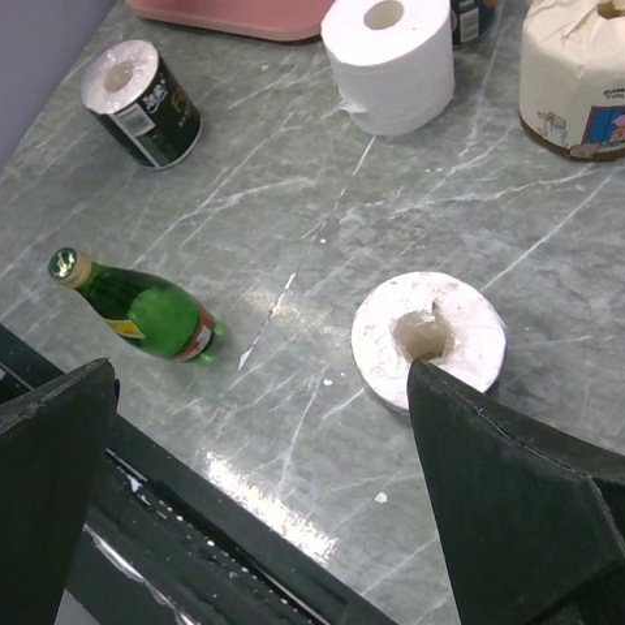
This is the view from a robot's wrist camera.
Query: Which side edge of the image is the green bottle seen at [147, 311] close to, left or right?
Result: left
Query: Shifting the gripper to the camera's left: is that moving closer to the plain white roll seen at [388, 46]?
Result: no
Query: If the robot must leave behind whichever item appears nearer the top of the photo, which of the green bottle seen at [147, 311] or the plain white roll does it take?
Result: the green bottle
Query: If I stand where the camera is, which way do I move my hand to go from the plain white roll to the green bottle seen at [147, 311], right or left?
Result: left
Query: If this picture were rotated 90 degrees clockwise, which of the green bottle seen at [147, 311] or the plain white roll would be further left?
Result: the green bottle
